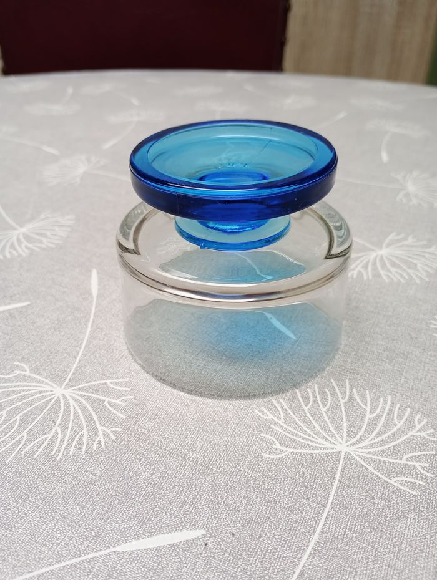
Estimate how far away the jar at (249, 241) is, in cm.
18.9
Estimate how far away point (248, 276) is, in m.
0.150
